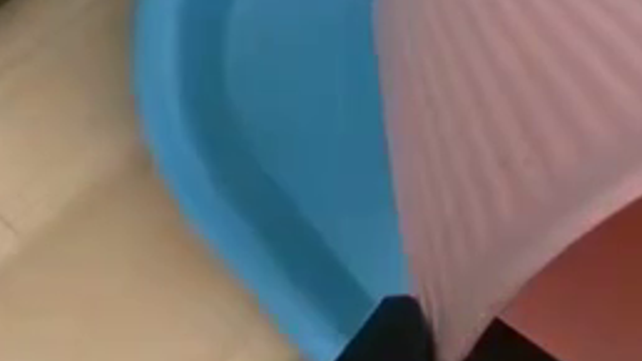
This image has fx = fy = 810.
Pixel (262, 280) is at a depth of 18.3 centimeters.
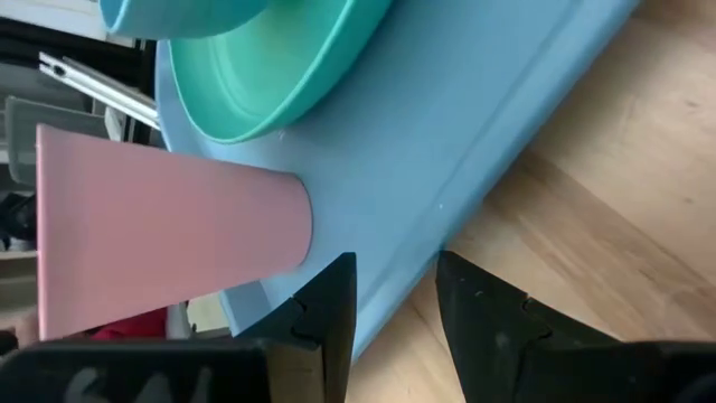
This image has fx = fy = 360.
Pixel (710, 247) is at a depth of 7.7 centimeters.
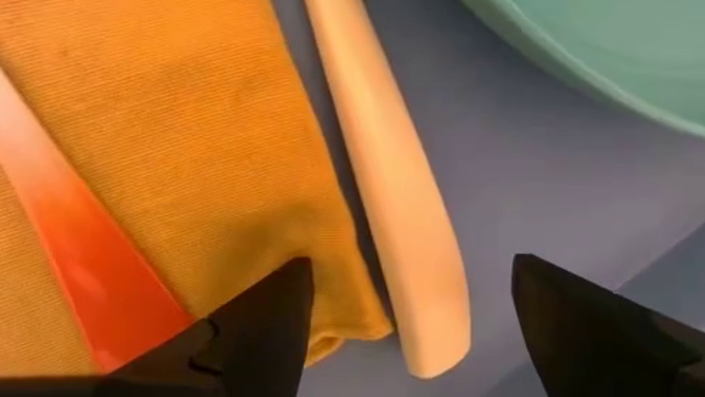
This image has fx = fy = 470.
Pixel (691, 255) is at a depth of 14.5 centimeters.
